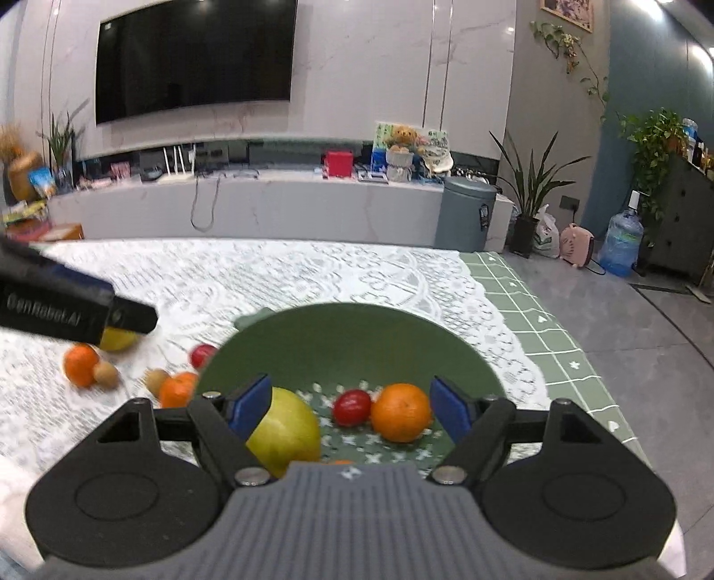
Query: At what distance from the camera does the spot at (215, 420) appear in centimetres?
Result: 7.8
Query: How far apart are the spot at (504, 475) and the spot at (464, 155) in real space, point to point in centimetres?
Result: 192.6
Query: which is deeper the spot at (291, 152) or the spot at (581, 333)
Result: spot at (291, 152)
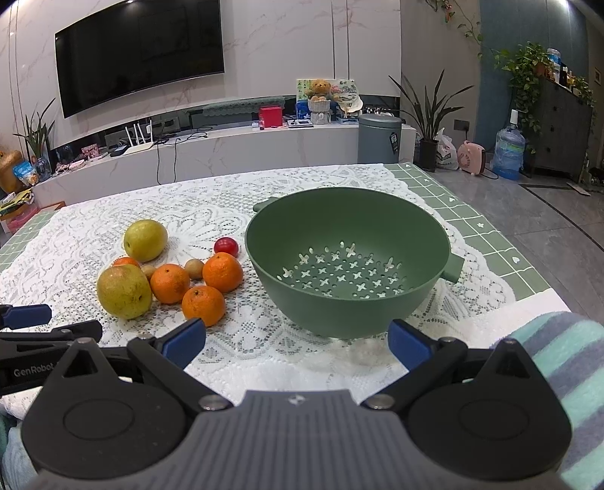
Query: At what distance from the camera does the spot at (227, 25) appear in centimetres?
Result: 128.3
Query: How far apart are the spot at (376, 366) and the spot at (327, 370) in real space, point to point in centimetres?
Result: 4.4
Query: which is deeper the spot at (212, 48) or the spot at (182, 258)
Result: spot at (212, 48)
